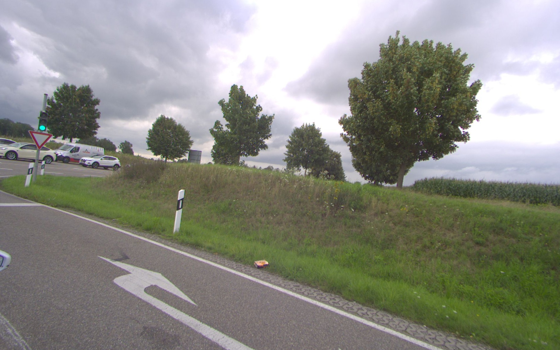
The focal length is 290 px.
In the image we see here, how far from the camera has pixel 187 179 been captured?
12.3 metres

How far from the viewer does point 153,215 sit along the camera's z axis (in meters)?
9.46

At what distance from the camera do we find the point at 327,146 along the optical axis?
141 feet

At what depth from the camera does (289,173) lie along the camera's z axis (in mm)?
10980

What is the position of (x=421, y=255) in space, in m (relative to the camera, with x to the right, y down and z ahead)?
(3.02, 1.51, 6.19)

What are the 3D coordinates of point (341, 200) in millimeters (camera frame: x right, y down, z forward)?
(1761, 502, 8472)

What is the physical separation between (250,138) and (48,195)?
37.8 ft

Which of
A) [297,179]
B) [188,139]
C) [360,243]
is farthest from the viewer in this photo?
[188,139]

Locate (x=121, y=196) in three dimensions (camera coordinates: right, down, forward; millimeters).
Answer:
(-6709, 542, 12061)

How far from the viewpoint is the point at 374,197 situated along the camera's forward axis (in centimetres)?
839

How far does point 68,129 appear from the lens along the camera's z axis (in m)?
42.3

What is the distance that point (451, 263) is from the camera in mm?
5789

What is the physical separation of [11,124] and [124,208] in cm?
711

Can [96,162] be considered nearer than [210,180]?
No

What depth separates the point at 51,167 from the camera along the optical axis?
23.9 meters

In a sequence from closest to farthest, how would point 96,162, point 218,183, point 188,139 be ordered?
1. point 218,183
2. point 96,162
3. point 188,139

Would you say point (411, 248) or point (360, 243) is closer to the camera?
point (411, 248)

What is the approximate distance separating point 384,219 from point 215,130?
1427cm

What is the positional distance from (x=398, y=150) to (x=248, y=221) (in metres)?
14.4

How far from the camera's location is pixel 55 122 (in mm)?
42288

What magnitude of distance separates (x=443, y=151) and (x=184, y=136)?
2083 inches

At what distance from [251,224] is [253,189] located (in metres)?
2.23

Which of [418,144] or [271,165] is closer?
[271,165]
